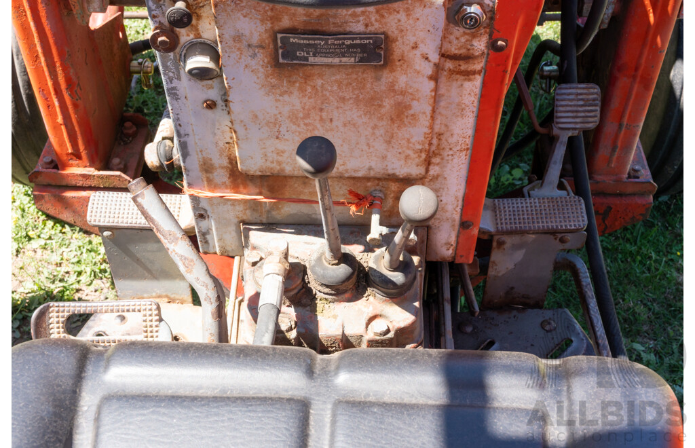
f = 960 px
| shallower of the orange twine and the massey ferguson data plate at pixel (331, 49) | The massey ferguson data plate. |
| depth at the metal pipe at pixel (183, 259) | 1113 millimetres. |
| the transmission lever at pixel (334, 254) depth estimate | 1101 millimetres. |
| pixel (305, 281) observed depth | 1146 millimetres. |
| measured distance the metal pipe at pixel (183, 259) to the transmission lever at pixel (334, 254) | 175 millimetres. |
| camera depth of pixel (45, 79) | 1337 millimetres. |
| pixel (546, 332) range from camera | 1402 millimetres. |
